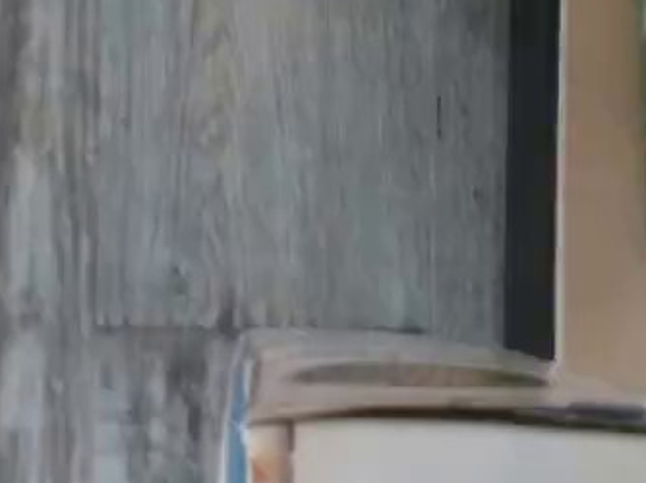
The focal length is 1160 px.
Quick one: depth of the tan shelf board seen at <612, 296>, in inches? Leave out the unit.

15.4

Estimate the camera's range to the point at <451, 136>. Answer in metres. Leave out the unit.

0.470

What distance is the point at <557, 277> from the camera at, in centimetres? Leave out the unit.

39.2

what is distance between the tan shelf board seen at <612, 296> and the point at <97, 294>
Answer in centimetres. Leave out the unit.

19.2

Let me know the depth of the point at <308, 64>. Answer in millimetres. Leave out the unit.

466

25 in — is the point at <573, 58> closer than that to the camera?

Yes.

